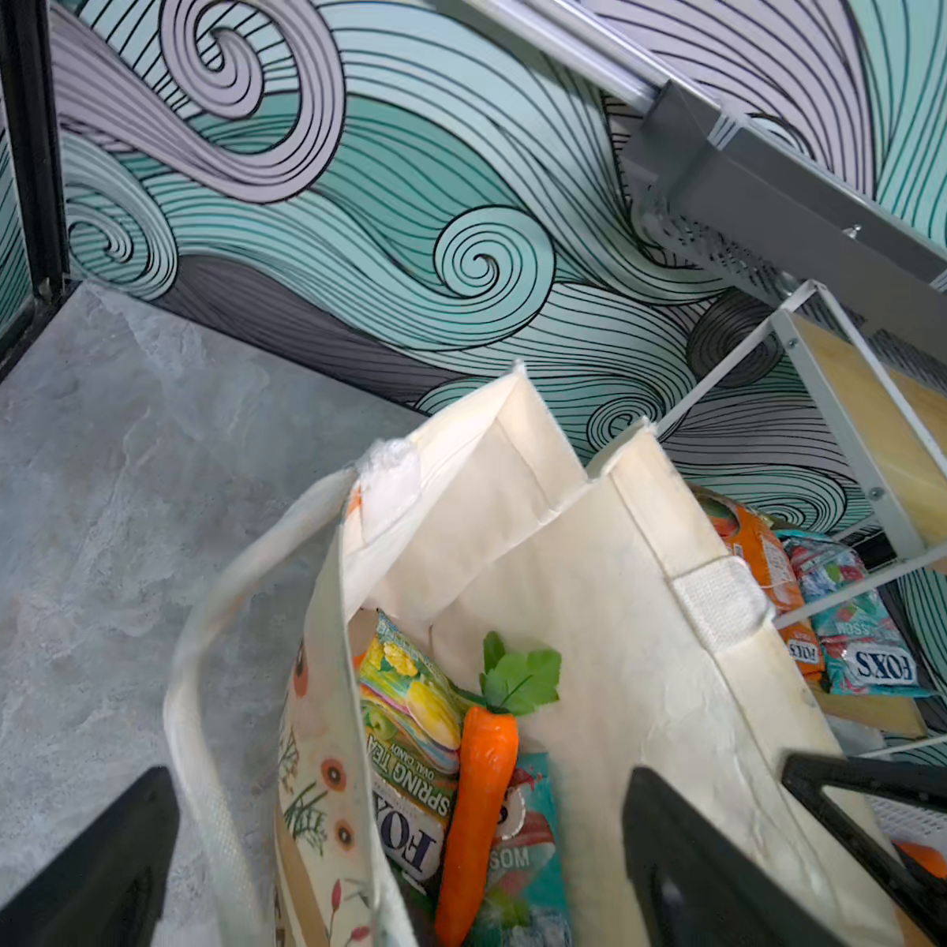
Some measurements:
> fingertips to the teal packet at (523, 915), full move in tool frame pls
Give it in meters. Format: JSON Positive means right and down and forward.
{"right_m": 0.079, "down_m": 0.278, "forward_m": 0.119}
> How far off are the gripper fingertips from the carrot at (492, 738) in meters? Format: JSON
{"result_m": 0.295}
